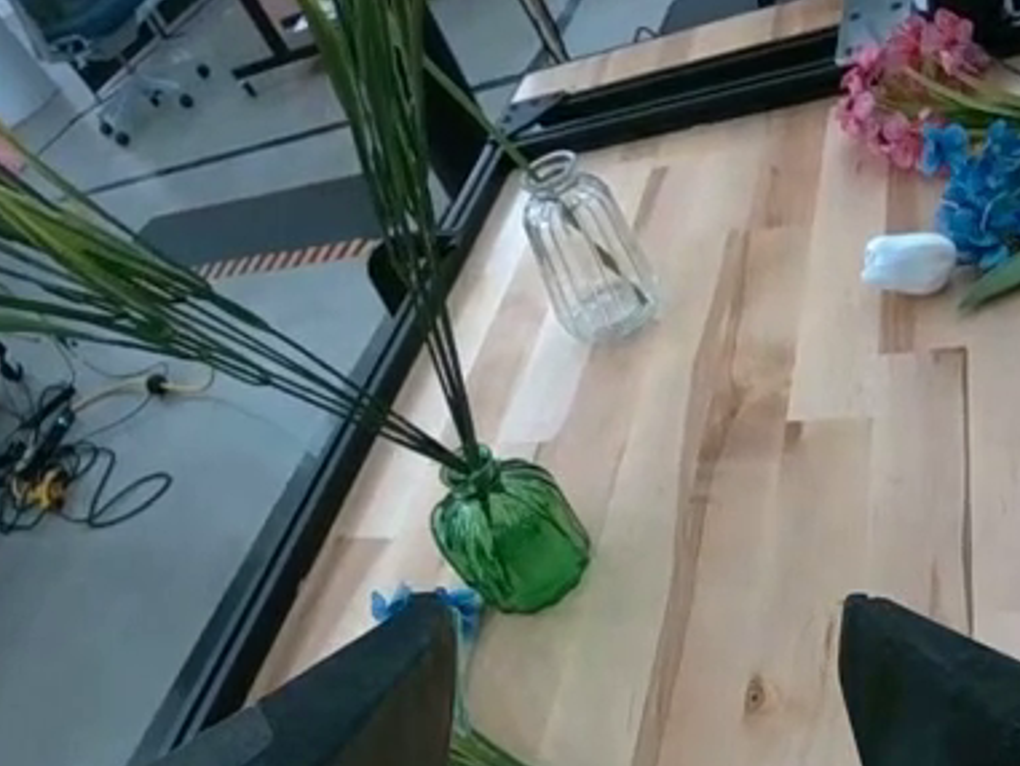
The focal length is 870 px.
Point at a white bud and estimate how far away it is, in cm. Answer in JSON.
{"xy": [906, 261], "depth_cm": 46.1}
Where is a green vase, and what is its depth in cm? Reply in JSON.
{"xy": [507, 528], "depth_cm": 40.9}
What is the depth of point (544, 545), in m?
0.419
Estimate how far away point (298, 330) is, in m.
2.561
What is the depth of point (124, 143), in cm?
437.9
